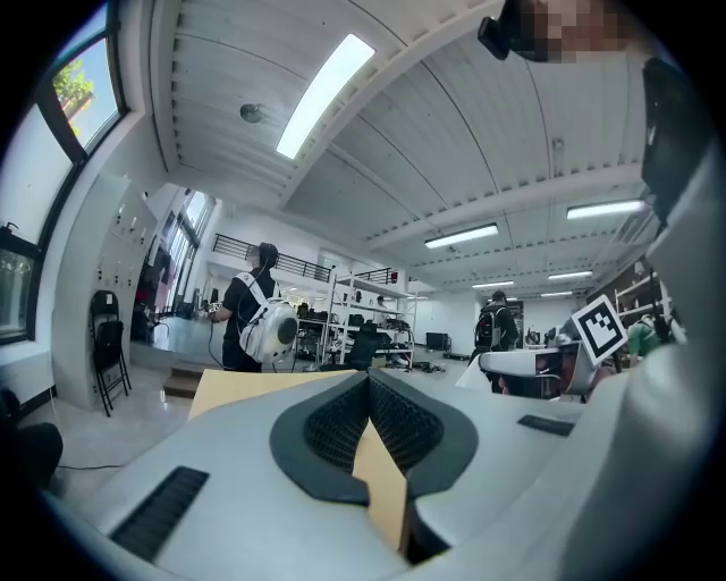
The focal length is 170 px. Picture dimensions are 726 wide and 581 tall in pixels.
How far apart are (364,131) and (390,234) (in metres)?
1.919

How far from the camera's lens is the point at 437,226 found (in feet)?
7.998

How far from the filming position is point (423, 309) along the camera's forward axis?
596.3 centimetres

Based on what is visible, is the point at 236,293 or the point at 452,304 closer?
the point at 236,293

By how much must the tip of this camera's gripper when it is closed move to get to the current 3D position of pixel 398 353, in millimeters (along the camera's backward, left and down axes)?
(-3597, -755, 1381)

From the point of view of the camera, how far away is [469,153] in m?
1.306

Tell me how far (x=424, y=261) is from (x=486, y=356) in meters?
4.365

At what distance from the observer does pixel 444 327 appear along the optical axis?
557.2cm

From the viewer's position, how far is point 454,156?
1.383 metres

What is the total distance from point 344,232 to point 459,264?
305.5 centimetres

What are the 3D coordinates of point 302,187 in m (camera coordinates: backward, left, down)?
(-2.131, 0.885, -1.450)

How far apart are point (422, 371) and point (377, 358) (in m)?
1.698

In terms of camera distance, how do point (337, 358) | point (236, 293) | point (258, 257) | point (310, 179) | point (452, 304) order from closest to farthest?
1. point (236, 293)
2. point (258, 257)
3. point (310, 179)
4. point (337, 358)
5. point (452, 304)

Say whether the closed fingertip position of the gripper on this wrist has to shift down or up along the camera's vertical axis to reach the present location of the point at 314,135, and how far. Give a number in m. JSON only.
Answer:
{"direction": "up", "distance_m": 1.605}

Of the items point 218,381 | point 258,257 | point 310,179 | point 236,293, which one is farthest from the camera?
point 310,179

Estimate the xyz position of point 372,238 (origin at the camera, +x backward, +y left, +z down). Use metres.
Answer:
(-3.443, -0.158, -1.063)

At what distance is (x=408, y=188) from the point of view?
1992mm

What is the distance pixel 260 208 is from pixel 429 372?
4.854 metres

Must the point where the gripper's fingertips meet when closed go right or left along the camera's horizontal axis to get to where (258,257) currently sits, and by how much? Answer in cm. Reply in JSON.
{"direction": "left", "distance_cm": 81.4}

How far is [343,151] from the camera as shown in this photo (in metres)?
1.371

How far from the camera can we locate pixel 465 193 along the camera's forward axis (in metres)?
1.866

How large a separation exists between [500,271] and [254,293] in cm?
552.8

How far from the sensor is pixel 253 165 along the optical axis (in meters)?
1.672

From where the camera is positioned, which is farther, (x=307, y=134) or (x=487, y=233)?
(x=487, y=233)

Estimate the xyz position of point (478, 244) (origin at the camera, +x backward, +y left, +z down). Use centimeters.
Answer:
(-303.4, -228.2, -92.5)

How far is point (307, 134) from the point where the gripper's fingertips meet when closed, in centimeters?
169.4
